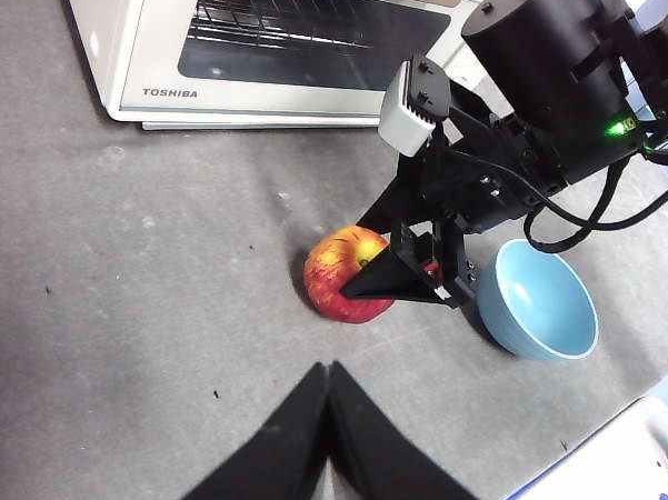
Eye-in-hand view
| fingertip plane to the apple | 24.8 cm |
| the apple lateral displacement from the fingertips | right by 1.2 cm |
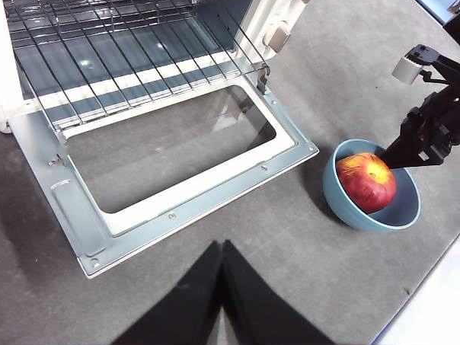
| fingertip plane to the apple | 26.2 cm |
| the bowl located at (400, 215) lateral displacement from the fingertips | right by 21.5 cm |
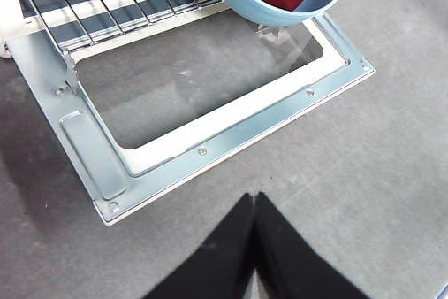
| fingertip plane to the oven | 25.8 cm |
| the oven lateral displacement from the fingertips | left by 9.7 cm |
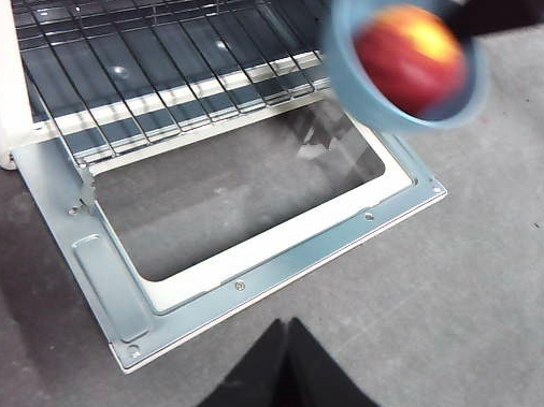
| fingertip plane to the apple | 23.9 cm |
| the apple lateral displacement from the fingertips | right by 8.1 cm |
